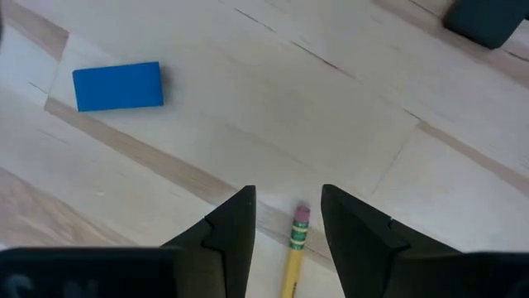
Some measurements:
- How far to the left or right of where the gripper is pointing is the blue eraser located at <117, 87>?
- Roughly 8.5 cm to the left for the blue eraser located at <117, 87>.
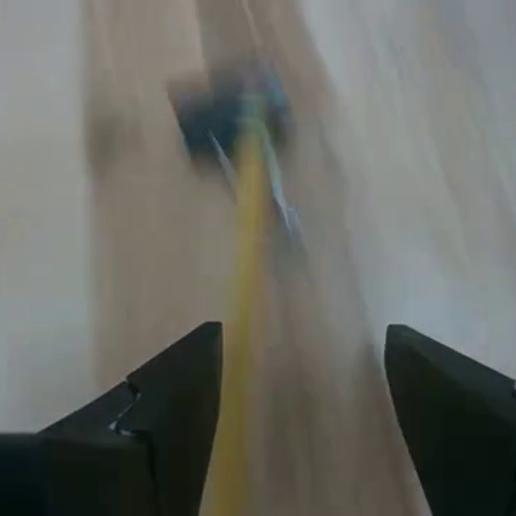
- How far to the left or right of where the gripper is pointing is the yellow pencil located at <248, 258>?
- Roughly 1.4 cm to the left for the yellow pencil located at <248, 258>.
